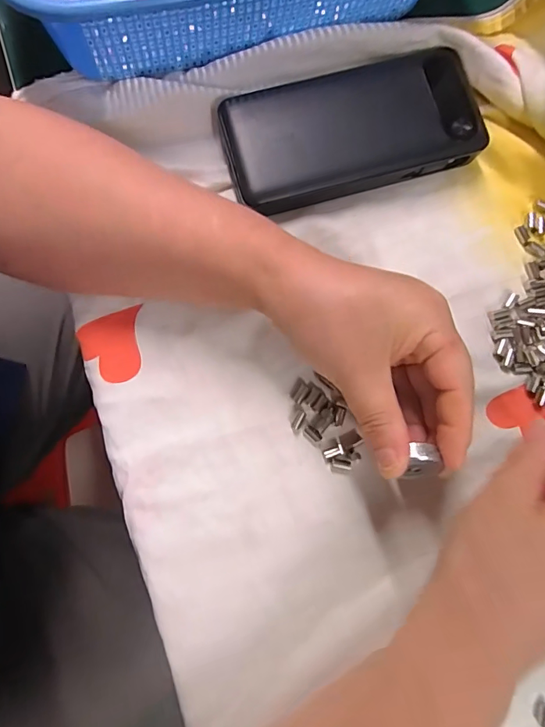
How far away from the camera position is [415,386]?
232 mm

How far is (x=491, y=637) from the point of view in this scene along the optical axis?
200 millimetres

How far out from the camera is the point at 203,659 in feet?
0.800

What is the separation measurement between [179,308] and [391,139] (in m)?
0.164

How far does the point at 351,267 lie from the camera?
211mm

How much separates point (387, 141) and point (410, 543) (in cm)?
23.3

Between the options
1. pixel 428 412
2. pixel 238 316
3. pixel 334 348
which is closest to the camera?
pixel 334 348

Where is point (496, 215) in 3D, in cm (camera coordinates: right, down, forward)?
(14.2, -9.6, 28.3)

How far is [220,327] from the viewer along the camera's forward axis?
0.258 meters

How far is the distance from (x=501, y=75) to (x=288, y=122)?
130mm

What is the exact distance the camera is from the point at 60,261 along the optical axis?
0.705ft

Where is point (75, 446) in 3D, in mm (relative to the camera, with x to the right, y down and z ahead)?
(-443, 181, 980)

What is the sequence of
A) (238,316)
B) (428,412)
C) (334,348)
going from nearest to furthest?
1. (334,348)
2. (428,412)
3. (238,316)

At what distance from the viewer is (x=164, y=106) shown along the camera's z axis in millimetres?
261

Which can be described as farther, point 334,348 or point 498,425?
point 498,425

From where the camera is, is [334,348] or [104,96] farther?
[104,96]

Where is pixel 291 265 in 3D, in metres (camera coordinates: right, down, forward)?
(0.008, -0.047, 0.204)

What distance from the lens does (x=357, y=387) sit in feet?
0.678

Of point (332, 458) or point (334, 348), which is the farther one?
point (332, 458)

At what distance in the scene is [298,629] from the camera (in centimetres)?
24.8

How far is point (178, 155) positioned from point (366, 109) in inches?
4.71

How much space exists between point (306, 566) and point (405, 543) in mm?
56

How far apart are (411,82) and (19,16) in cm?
26.1
